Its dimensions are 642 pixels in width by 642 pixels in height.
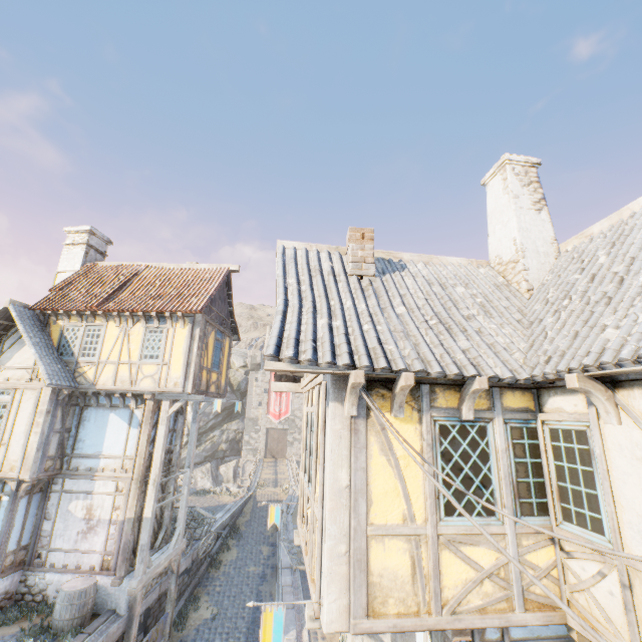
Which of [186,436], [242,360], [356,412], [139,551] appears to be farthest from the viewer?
[242,360]

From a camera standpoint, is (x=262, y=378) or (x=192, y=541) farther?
(x=262, y=378)

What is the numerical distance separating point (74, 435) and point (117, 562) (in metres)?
4.64

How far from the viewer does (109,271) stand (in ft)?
48.8

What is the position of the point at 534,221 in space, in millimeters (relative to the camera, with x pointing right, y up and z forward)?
(4672, 2187, 7035)

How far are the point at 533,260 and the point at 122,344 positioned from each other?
43.9 feet

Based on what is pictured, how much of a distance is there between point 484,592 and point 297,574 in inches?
464

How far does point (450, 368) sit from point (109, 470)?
12841 mm

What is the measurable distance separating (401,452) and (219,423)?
1786 inches

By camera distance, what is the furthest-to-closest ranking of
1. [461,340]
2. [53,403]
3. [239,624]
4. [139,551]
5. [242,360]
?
[242,360] → [239,624] → [53,403] → [139,551] → [461,340]

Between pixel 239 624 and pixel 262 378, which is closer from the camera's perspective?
pixel 239 624

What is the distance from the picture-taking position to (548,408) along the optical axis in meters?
4.54

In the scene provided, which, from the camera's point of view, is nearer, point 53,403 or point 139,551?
point 139,551

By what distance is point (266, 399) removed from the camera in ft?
151

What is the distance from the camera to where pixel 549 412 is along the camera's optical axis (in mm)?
4516

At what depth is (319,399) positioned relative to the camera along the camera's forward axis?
212 inches

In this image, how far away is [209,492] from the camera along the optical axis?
25406 mm

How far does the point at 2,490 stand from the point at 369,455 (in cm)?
1359

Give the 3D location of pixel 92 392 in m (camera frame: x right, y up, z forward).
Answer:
(-8.50, -2.67, 11.96)

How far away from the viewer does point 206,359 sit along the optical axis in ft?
42.9

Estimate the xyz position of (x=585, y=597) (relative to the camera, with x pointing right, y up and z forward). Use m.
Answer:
(3.16, -3.30, 3.83)

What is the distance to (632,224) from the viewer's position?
16.8ft

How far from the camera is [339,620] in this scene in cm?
374
